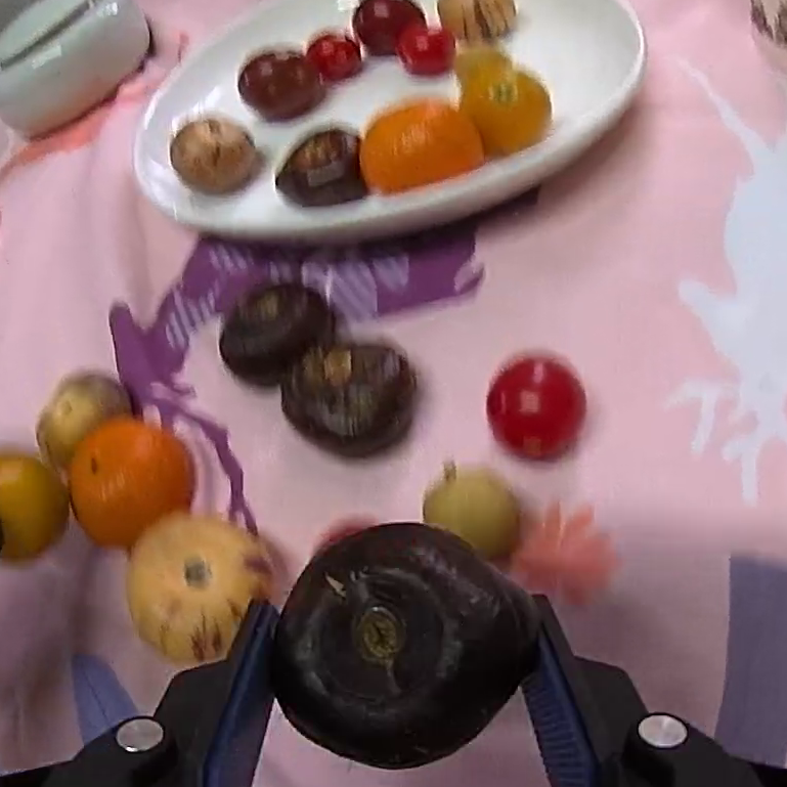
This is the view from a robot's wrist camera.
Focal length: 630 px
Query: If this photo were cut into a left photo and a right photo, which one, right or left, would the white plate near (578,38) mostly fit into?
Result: Right
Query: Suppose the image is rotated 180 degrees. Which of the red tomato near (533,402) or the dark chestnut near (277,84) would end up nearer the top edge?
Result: The red tomato
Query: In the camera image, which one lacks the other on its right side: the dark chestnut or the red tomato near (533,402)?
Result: The red tomato
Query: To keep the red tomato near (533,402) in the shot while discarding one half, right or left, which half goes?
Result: Left
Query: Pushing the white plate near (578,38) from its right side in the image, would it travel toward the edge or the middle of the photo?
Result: The middle
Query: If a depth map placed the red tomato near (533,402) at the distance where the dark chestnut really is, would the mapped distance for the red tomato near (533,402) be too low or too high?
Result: Too high
